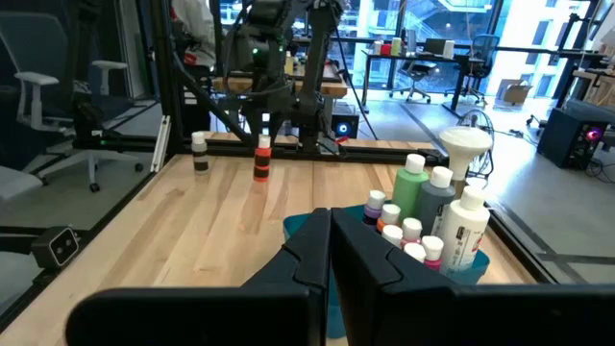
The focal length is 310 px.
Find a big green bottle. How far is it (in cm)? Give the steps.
Position in the image: (410, 177)
Edge pixels: (395, 183), (418, 192)
Apparent size = √((418 - 395)² + (192 - 183)²) = 25 px
Real size ≈ 3.8 cm
Depth = focal length · real size / apparent size = 310 · 3.8 / 25 = 47.1 cm
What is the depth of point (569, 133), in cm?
268.2
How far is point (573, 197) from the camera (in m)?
2.303
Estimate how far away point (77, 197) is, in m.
1.971
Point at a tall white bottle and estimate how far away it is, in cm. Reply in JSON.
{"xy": [466, 219], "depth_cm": 39.2}
